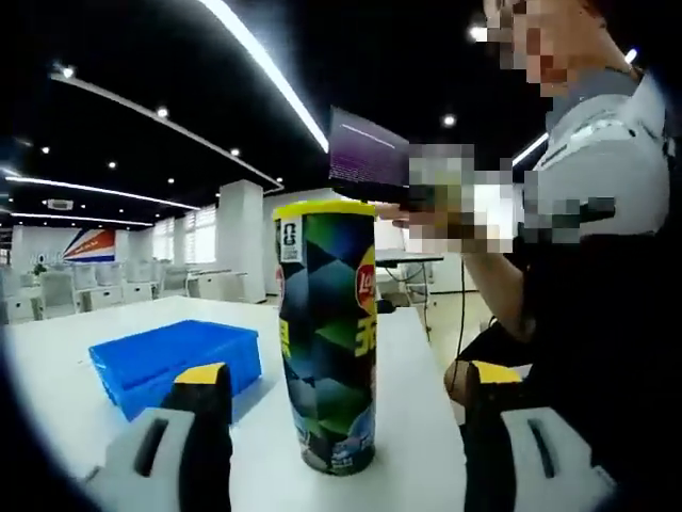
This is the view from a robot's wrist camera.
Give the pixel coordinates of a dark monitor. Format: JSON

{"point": [367, 160]}

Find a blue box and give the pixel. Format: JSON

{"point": [176, 357]}

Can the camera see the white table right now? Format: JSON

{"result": true}

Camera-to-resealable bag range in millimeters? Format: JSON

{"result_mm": null}

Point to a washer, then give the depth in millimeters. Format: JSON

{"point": null, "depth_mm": null}

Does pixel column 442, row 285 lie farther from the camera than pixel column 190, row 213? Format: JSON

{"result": false}

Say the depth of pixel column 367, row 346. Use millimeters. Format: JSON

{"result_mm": 126}

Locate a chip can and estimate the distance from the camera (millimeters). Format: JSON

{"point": [325, 353], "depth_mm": 117}

